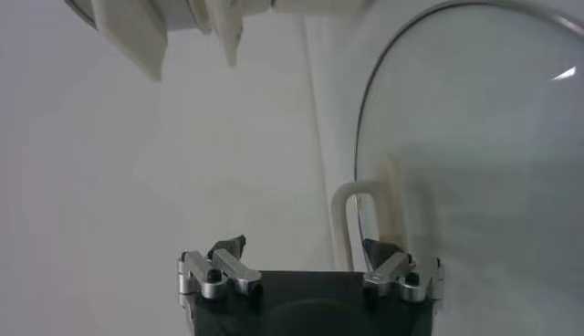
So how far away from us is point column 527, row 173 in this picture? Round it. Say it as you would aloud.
Fourteen centimetres
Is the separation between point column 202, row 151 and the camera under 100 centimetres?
Yes
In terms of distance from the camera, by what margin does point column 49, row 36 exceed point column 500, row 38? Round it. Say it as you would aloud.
Thirty-five centimetres
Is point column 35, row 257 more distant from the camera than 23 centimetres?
Yes
